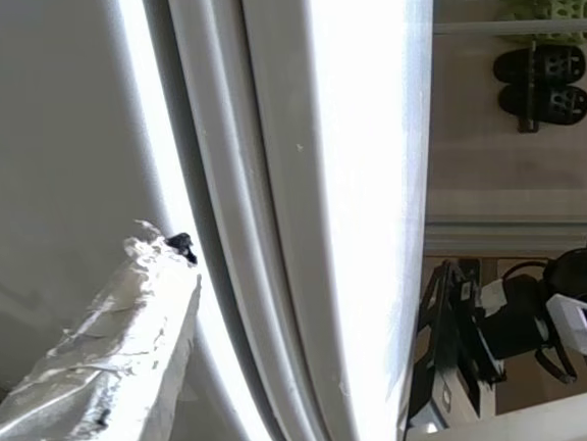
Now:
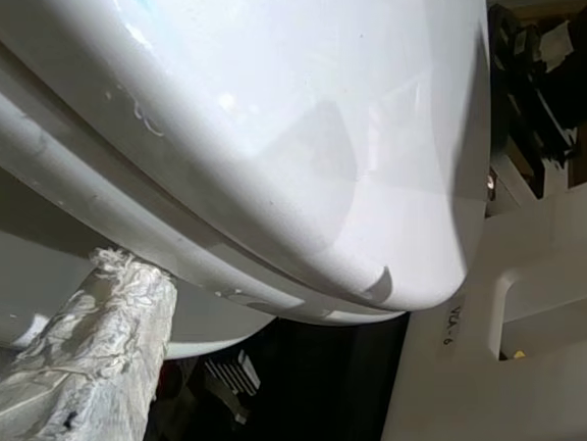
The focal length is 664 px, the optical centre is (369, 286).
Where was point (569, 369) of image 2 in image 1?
out of view
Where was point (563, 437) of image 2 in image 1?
out of view
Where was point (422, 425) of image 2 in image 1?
out of view
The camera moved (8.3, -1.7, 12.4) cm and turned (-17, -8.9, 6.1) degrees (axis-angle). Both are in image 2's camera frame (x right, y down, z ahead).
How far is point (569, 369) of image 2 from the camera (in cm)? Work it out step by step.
In image 1: out of view, so can't triangulate
Depth by eye ≈ 28.3 cm
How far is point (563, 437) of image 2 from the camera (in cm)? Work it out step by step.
In image 1: out of view, so can't triangulate
Depth by eye ≈ 26.7 cm
